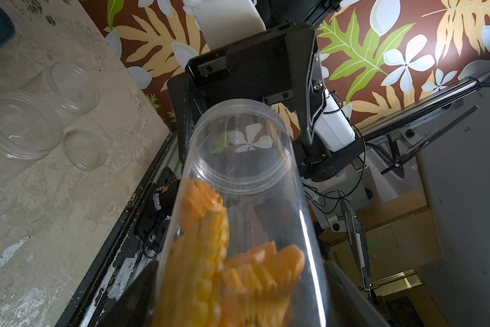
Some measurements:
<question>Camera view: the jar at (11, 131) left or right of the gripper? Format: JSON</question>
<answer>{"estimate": "left"}</answer>
